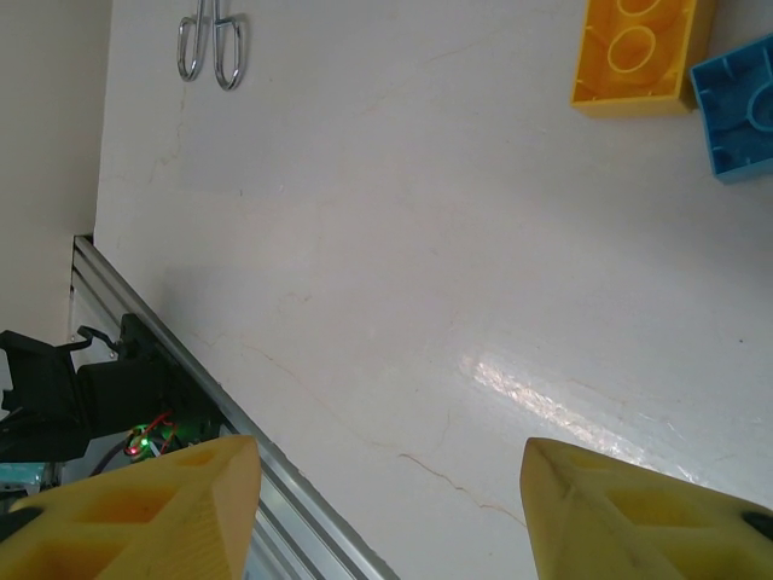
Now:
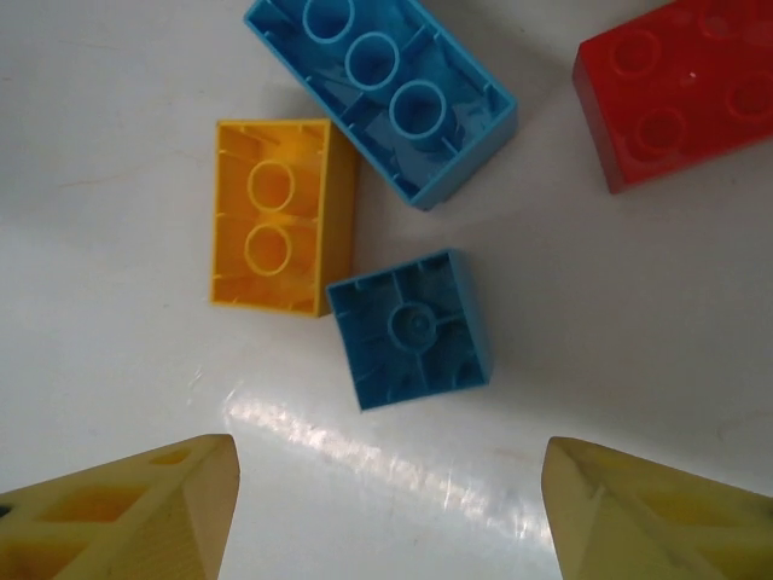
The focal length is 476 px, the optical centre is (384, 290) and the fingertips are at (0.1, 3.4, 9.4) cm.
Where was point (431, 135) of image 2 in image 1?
out of view
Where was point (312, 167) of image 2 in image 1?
out of view
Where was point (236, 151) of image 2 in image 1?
out of view
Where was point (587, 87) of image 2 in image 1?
out of view
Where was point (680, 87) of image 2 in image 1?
out of view
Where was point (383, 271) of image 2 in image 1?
[751, 44]
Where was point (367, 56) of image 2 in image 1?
out of view
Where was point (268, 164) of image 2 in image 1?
out of view
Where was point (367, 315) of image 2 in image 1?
[727, 98]
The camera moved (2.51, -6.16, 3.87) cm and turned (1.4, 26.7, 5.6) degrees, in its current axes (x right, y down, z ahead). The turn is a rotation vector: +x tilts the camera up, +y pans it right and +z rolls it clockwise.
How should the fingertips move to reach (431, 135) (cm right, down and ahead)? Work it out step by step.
Same point in image 1: out of view, so can't triangulate
Depth by eye ≈ 10.7 cm
Right of the camera = (x - centre x) · depth / focal length = (431 - 384) · 10.7 / 476 = 1.1 cm
Down from the camera = (y - centre y) · depth / focal length = (135 - 290) · 10.7 / 476 = -3.5 cm
Offset = (right, down, depth) - fingertips = (1.1, -3.5, 10.7) - (0.1, 3.4, 9.4) = (1.0, -6.9, 1.3) cm
Would the fingertips close on that exact spot? no
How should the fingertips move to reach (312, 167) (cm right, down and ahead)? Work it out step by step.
Same point in image 1: out of view, so can't triangulate
Depth by eye ≈ 11.8 cm
Right of the camera = (x - centre x) · depth / focal length = (312 - 384) · 11.8 / 476 = -1.8 cm
Down from the camera = (y - centre y) · depth / focal length = (167 - 290) · 11.8 / 476 = -3.0 cm
Offset = (right, down, depth) - fingertips = (-1.8, -3.0, 11.8) - (0.1, 3.4, 9.4) = (-1.9, -6.4, 2.4) cm
Would the fingertips close on that exact spot? no
